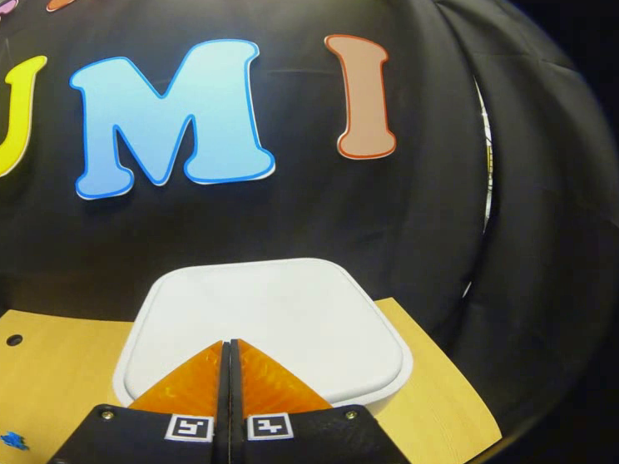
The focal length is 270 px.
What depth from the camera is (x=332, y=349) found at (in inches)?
6.61

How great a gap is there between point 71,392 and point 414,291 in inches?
32.54

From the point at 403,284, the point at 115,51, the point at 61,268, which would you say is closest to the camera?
the point at 115,51

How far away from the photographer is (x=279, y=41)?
0.364 meters

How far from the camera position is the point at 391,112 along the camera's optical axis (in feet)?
1.616

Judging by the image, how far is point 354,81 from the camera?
435 mm

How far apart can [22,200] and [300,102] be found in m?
0.598

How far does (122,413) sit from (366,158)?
539mm

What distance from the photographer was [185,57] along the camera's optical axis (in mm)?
317

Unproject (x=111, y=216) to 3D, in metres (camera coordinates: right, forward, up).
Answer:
(-0.346, 0.372, 0.032)

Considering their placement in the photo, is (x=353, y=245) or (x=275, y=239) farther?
(x=353, y=245)

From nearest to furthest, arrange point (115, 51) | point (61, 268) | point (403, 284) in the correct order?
point (115, 51) < point (61, 268) < point (403, 284)

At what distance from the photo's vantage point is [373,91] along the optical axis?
45.6 cm

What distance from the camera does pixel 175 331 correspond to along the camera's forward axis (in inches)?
6.61

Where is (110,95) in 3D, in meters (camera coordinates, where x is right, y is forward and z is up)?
(-0.307, 0.291, 0.270)

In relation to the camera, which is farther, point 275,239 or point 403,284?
point 403,284

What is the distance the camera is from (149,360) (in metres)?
0.132

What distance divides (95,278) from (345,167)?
57.4 centimetres

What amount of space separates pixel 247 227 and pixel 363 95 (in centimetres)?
37.2

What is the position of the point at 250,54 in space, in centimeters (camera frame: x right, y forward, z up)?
(-7.1, 35.2, 34.6)

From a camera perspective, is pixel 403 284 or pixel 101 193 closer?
pixel 101 193

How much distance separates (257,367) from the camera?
111 millimetres

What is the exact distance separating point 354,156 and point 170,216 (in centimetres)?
36.5
